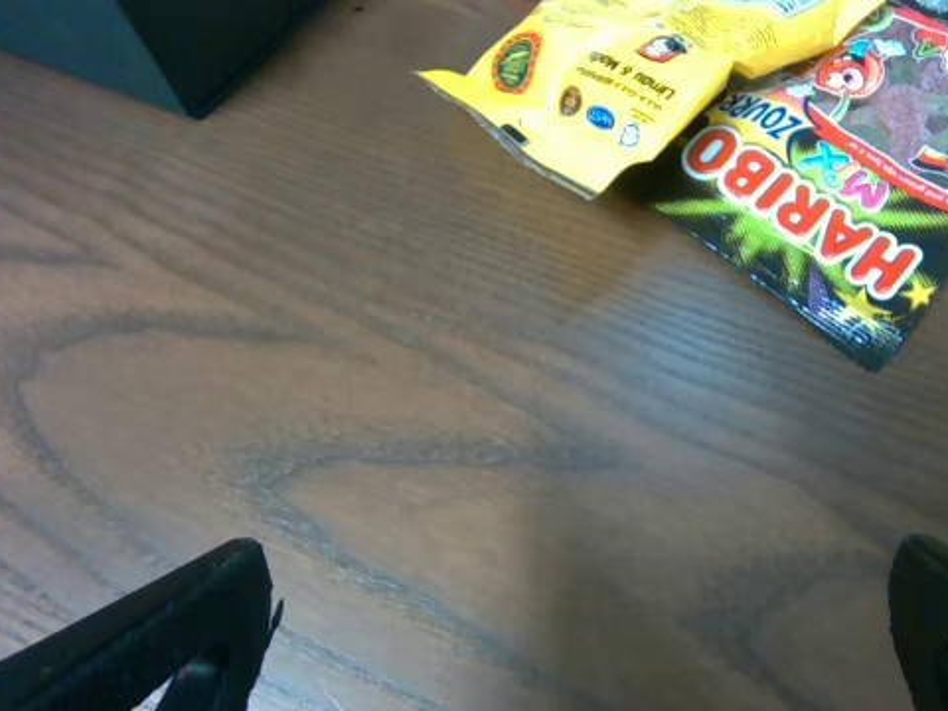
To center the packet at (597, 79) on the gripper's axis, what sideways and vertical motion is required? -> Go 0.8cm right and 6.5cm up.
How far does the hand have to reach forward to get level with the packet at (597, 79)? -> 16.8cm or so.
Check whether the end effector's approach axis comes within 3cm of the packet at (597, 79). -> no
